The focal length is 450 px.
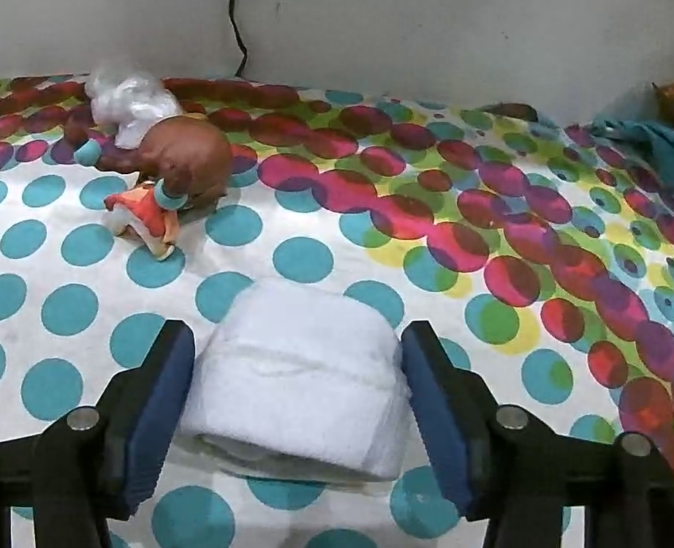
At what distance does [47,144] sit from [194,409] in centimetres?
19.5

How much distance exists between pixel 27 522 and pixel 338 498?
0.097 meters

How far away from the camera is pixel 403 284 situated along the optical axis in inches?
7.08

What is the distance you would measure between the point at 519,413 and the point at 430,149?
0.616ft

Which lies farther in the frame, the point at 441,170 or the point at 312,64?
the point at 312,64

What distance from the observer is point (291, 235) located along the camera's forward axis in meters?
0.189

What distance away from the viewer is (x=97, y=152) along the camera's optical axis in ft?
0.496

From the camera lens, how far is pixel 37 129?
21.4cm

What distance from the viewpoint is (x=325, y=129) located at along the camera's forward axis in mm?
242

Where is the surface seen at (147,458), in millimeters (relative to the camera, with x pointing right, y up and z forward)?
(-35, -36, 76)

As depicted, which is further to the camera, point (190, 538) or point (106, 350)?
point (106, 350)

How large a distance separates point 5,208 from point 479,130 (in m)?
0.274

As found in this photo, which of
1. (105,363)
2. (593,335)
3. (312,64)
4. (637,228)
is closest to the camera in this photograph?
(105,363)

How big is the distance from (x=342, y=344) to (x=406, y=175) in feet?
0.446

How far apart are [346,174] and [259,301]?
11.8 centimetres

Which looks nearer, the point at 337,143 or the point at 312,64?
the point at 337,143

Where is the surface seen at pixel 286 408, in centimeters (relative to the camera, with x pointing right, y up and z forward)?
(-1.1, -3.1, 10.1)

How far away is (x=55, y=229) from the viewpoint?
17.2cm

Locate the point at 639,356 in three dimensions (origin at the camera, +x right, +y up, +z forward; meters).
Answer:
(0.136, -0.041, 0.168)

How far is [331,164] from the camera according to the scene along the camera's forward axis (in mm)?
222

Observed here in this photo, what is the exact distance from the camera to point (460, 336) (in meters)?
0.167

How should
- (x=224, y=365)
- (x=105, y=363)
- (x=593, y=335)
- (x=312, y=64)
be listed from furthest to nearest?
(x=312, y=64) → (x=593, y=335) → (x=105, y=363) → (x=224, y=365)

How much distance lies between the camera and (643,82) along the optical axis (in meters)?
0.261
